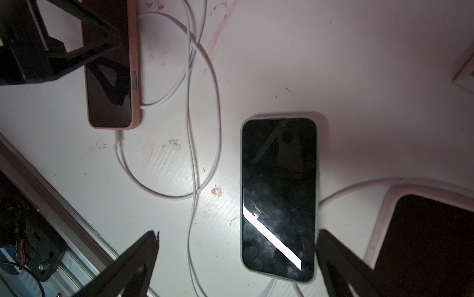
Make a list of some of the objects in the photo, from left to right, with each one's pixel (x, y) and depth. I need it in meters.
- smartphone: [112, 81], 0.197 m
- white charging cable: [198, 35], 0.182 m
- smartphone: [279, 163], 0.160 m

